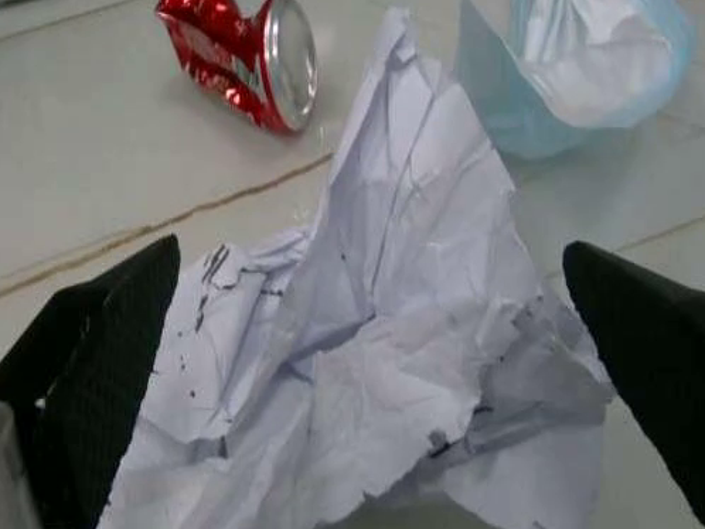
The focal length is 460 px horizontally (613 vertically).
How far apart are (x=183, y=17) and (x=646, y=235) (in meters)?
0.260

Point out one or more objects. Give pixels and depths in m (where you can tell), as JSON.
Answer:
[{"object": "crumpled white paper", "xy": [398, 368], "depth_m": 0.129}, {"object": "light-blue mask", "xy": [582, 43]}, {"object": "crushed red can", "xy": [239, 48], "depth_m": 0.244}]

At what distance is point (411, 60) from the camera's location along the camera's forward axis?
0.499ft

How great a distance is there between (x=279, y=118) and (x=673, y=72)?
0.582ft

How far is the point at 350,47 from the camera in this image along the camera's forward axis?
312 mm

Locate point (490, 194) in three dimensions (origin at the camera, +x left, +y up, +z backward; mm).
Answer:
(-39, 15, -134)

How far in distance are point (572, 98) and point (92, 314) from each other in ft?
0.522

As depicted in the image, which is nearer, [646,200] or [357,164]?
[357,164]

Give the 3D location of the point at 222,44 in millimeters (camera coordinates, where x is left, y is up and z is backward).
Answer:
(74, 94, -253)

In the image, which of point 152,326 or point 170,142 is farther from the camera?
point 170,142

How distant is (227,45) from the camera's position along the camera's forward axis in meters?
0.251

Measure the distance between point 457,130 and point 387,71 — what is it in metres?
0.029

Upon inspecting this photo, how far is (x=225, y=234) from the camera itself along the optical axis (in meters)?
0.233

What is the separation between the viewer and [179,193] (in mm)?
258

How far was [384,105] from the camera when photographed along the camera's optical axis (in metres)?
0.152

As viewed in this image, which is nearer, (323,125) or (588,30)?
(588,30)

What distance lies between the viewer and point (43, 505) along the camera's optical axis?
2.72 inches

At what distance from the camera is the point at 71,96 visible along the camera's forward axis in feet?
1.143
